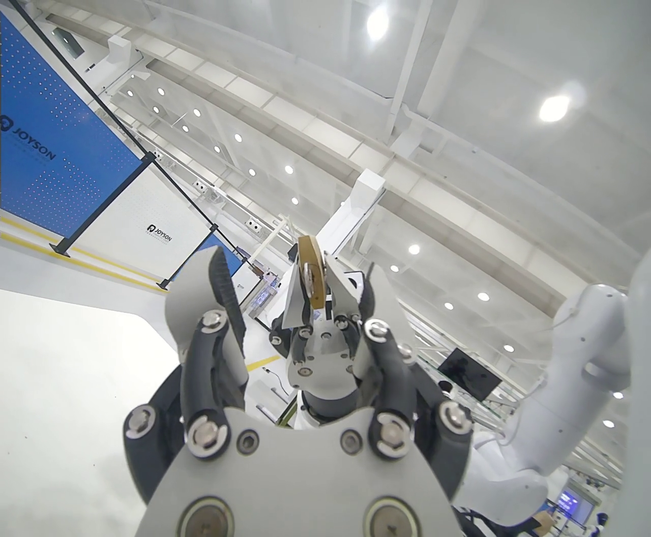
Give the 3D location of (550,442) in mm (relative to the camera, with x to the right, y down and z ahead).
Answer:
(362, 256, 326)

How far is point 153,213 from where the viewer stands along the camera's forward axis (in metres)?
2.479

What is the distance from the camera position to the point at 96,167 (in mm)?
1773

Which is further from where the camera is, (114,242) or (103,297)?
(114,242)

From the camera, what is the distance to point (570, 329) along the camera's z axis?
336mm

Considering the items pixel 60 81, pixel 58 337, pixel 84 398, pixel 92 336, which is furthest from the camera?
pixel 60 81

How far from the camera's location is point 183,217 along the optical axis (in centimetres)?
284.9

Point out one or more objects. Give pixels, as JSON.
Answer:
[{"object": "padlock", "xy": [310, 275]}]

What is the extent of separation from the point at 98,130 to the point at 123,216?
0.803 m

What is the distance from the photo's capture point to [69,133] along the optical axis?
1.499 metres

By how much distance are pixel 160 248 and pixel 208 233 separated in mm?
695

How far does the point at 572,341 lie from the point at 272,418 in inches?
99.39

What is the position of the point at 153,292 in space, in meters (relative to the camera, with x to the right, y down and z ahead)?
(-1.802, 0.244, 2.795)

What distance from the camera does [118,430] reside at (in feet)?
0.988

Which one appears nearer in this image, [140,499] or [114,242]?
[140,499]

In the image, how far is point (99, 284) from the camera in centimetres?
197.6

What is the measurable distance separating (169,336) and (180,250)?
4.521ft

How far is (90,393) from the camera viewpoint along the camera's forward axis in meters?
0.315
